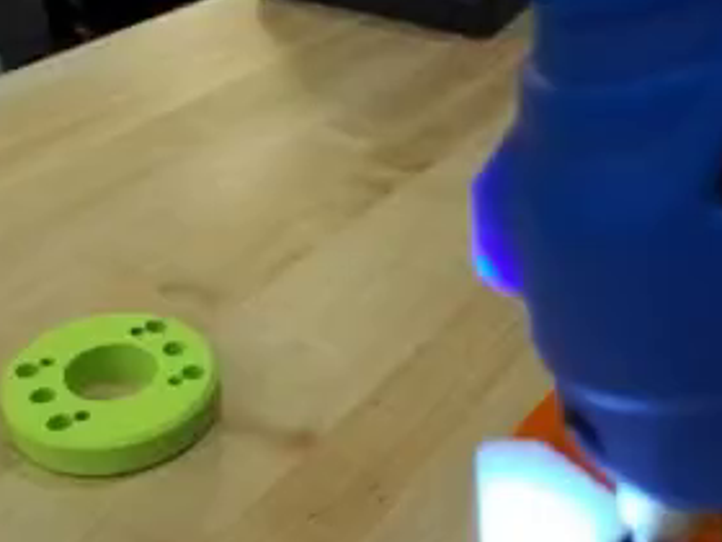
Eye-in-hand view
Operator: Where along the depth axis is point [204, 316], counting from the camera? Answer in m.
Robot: 0.474
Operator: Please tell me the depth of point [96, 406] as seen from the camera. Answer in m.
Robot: 0.388
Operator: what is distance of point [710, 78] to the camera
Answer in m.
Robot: 0.093
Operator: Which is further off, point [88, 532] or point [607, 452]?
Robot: point [88, 532]
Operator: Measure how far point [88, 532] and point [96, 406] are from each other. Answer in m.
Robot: 0.053
